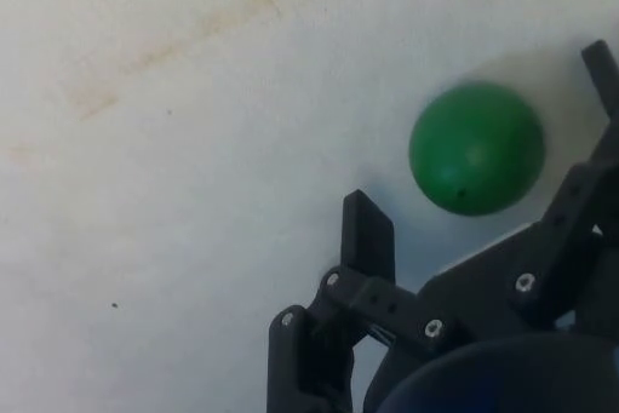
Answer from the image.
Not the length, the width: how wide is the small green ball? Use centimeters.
4.2

